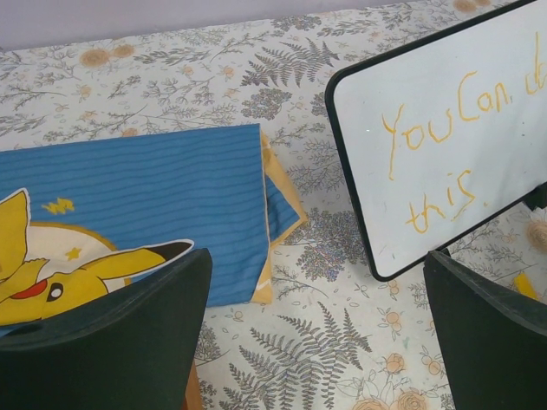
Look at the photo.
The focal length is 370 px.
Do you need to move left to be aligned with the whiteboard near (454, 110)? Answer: No
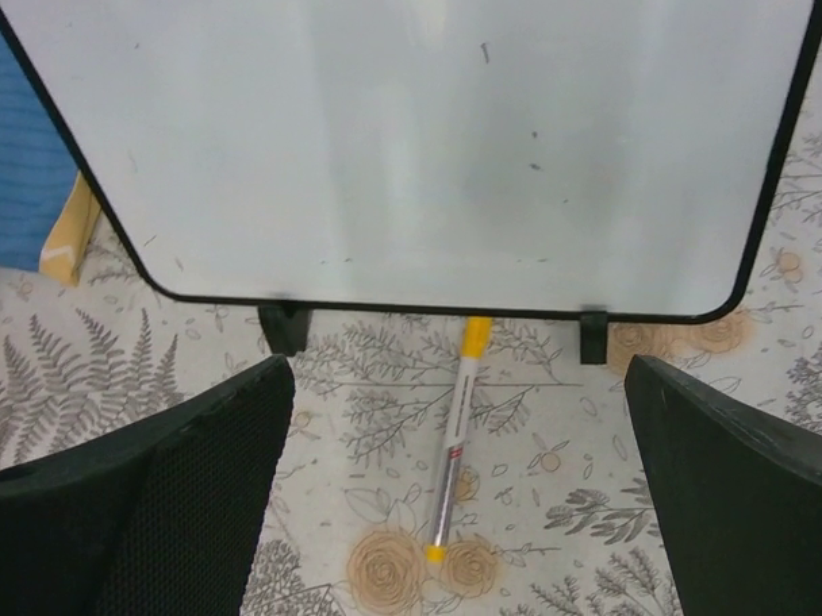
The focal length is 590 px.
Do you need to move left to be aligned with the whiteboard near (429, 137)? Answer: Yes
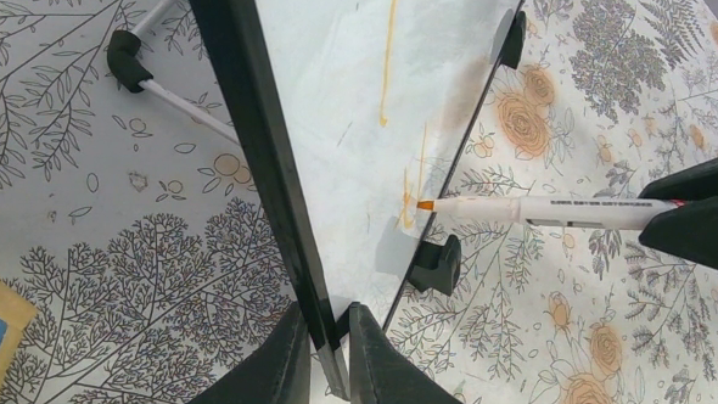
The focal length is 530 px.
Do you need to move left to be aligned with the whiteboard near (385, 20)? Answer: No
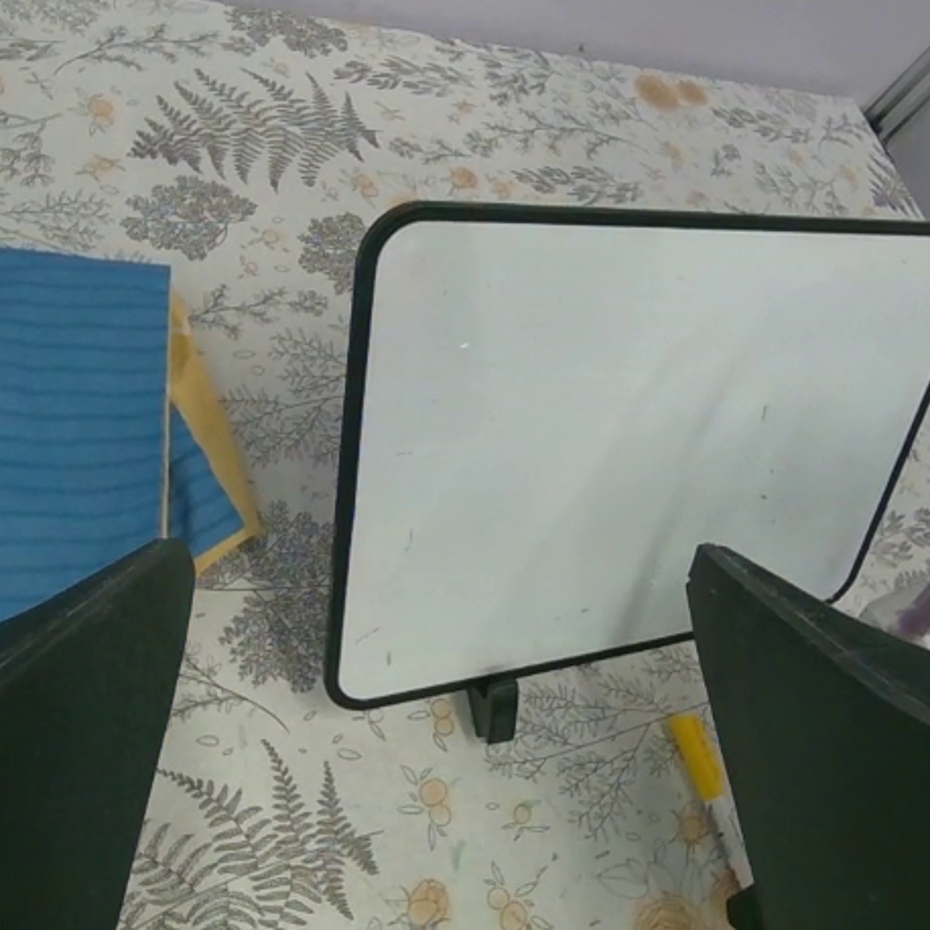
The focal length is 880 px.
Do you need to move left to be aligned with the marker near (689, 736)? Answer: No
